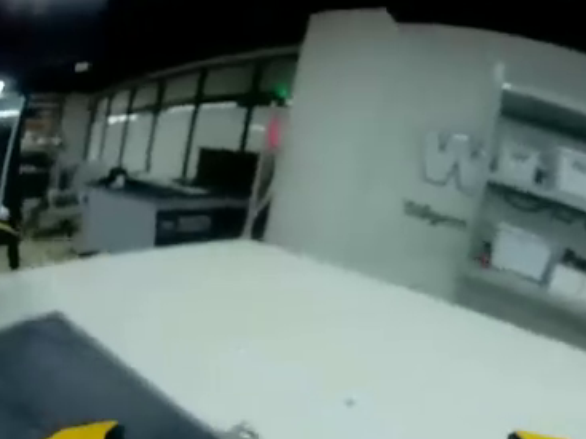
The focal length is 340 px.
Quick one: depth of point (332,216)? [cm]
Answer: Around 275.7 cm
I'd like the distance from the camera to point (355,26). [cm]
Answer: Around 261.6 cm
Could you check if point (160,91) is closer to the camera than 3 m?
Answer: No
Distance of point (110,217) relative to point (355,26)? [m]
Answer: Around 2.554 m
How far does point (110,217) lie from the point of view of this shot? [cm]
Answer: Around 237.3 cm
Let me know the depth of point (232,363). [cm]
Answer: Around 40.6 cm
